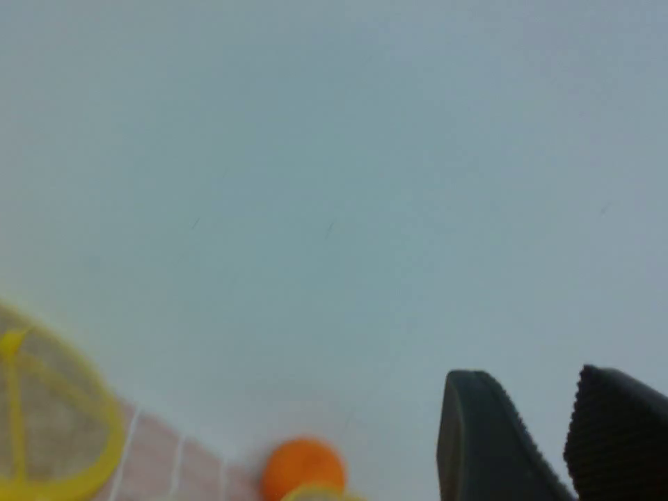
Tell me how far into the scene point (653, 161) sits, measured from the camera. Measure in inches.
Roughly 22.0 in.

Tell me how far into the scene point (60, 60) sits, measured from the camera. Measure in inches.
Roughly 18.6 in.

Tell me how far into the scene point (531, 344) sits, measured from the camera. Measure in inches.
Roughly 23.3 in.

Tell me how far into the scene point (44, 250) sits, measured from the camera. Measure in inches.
Roughly 20.1 in.

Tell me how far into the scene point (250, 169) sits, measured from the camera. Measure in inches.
Roughly 20.3 in.

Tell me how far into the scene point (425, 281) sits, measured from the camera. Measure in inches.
Roughly 22.2 in.

